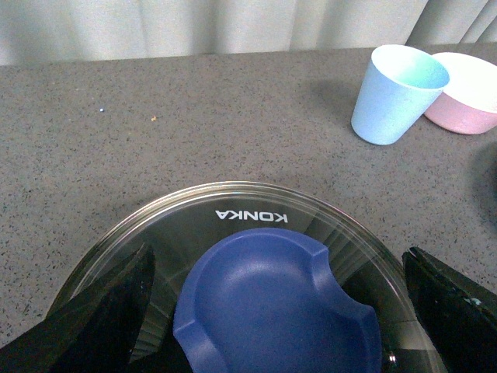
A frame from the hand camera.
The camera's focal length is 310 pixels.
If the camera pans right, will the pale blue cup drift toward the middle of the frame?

yes

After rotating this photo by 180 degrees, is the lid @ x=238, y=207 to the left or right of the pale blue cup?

right

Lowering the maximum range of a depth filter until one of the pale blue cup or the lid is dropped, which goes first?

the pale blue cup

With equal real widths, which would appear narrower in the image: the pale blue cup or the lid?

the pale blue cup

